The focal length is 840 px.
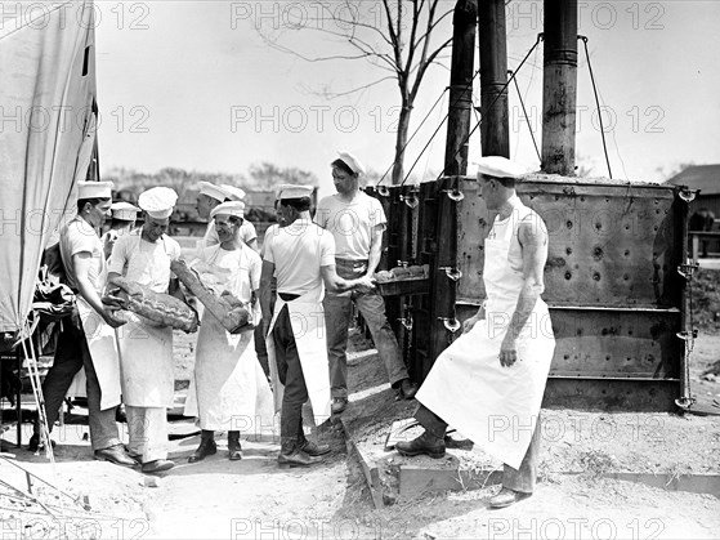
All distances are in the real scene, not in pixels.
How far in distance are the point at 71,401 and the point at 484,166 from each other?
4.55 meters

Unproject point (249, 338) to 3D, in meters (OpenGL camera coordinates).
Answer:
(-0.88, -0.54, -6.64)

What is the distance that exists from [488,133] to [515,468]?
4.47 m

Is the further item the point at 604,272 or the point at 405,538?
the point at 604,272

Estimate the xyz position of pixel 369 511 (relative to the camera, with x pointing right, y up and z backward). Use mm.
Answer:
(57, -1532, -5313)

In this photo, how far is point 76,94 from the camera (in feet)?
21.5

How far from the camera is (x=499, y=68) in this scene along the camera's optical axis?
29.2ft

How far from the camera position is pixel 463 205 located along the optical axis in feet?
20.8

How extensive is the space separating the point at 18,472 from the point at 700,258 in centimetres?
2345

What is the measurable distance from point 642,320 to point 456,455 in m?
2.12

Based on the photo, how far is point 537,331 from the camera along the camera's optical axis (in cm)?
483

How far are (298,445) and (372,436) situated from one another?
2.27 ft

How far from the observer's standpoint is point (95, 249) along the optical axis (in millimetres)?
6164

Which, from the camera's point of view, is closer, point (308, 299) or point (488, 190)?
point (488, 190)

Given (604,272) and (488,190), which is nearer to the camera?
(488,190)

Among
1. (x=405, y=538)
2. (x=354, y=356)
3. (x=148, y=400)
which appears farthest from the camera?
(x=354, y=356)

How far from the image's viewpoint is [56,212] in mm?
6085

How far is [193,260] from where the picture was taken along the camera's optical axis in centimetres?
666

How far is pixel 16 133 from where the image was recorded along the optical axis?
5.77 metres

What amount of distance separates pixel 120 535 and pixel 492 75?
238 inches

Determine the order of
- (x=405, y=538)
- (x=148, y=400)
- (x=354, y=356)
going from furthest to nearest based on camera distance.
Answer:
(x=354, y=356), (x=148, y=400), (x=405, y=538)

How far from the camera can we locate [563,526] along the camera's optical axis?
15.5 feet

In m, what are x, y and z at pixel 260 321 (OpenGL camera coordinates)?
(-0.82, -0.42, -6.88)
